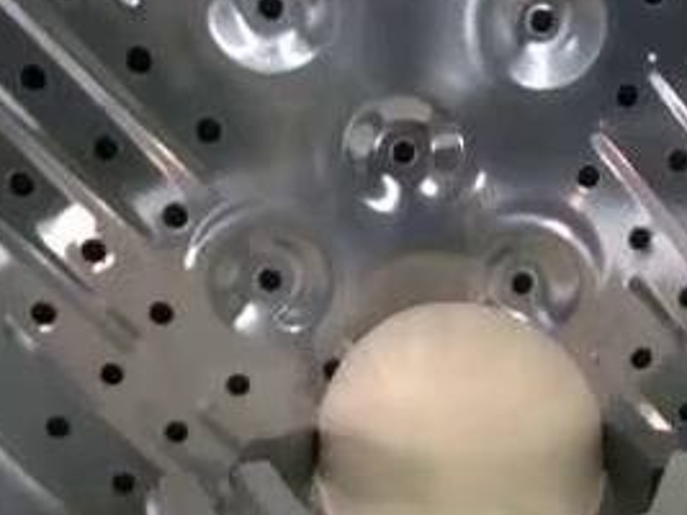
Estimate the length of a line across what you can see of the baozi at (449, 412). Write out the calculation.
Real size ≈ 7.9 cm
Edge pixels: (316, 414), (599, 410)
Size in pixels = √((599 - 316)² + (414 - 410)²) = 283 px
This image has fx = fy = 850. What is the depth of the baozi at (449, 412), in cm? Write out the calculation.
Distance from the camera = focal length · real size / size in pixels = 850 · 7.9 / 283 = 23.7 cm
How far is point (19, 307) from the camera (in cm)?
22.8
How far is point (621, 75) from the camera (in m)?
0.23
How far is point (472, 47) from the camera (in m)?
0.23
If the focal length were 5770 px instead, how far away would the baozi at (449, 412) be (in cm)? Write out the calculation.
Distance from the camera = focal length · real size / size in pixels = 5770 · 7.9 / 283 = 161.1 cm
